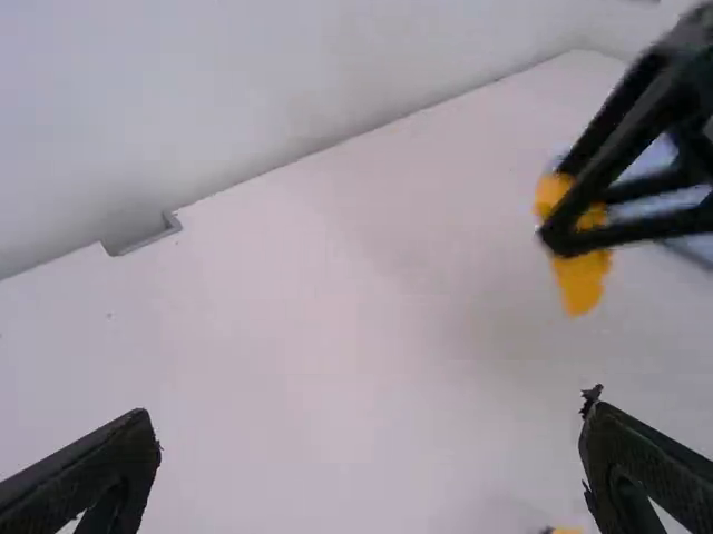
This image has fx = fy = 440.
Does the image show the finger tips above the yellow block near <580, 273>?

no

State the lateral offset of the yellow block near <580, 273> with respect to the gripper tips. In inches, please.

3.9 inches right

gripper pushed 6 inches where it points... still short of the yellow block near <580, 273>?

no

